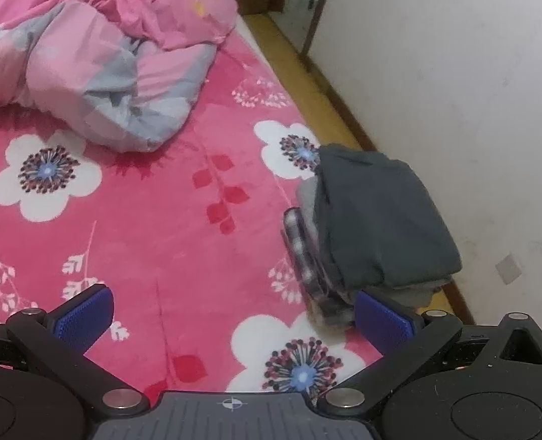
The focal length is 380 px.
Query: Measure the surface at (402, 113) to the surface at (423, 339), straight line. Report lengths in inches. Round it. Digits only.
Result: 67
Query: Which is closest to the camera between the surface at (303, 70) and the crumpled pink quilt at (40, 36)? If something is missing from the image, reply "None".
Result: crumpled pink quilt at (40, 36)
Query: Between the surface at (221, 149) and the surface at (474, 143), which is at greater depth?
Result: surface at (474, 143)
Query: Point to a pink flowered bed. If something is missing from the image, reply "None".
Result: (142, 232)
